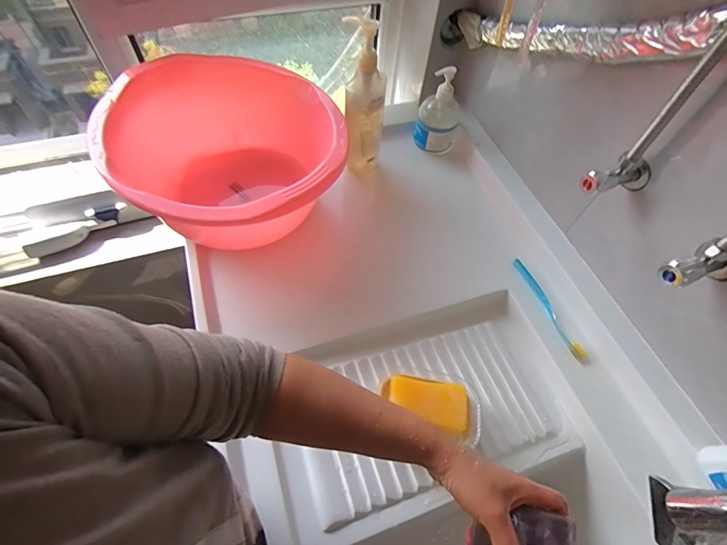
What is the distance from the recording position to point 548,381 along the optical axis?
1.946ft

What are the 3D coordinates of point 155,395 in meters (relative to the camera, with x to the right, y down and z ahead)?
(-0.135, 0.080, 0.244)

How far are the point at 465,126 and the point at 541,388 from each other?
1.740ft

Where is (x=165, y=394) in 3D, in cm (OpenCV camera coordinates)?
(-13.3, 8.2, 25.3)

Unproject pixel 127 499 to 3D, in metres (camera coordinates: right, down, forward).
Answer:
(-0.132, 0.127, 0.210)

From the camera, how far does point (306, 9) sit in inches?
31.25

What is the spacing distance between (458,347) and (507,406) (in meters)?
0.111

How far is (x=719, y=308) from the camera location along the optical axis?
0.449 m

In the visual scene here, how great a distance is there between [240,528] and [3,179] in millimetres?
1457

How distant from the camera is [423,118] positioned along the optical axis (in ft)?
2.554

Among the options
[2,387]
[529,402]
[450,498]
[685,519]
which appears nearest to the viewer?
[2,387]

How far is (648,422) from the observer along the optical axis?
1.706ft

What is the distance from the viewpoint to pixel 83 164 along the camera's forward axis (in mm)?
1167

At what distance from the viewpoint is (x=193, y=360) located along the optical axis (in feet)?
0.937

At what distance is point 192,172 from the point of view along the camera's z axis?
0.704 meters

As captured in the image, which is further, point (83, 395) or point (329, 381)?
point (329, 381)

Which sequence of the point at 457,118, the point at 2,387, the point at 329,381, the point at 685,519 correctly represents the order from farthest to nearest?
the point at 457,118 → the point at 329,381 → the point at 685,519 → the point at 2,387

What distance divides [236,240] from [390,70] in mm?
632

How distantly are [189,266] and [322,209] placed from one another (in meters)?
0.260

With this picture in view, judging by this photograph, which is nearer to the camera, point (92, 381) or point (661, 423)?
point (92, 381)

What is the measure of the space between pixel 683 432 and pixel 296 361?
517 millimetres

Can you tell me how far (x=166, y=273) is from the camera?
1.624 metres
